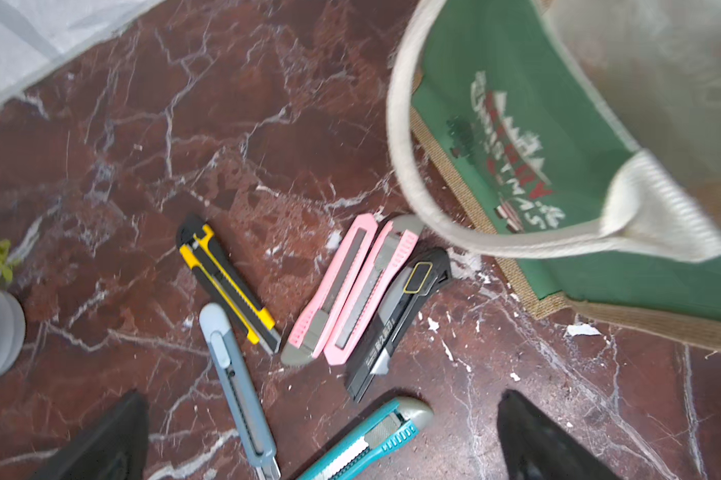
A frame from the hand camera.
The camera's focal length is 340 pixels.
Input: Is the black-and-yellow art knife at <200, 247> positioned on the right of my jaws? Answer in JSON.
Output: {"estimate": false}
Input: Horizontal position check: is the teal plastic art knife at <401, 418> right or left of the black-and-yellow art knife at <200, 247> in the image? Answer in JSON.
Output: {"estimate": "right"}
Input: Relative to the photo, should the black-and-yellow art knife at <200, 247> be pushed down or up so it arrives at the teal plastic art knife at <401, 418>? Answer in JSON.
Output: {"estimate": "down"}
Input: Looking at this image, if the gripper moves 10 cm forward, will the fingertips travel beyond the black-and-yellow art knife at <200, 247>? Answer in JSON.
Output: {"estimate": false}
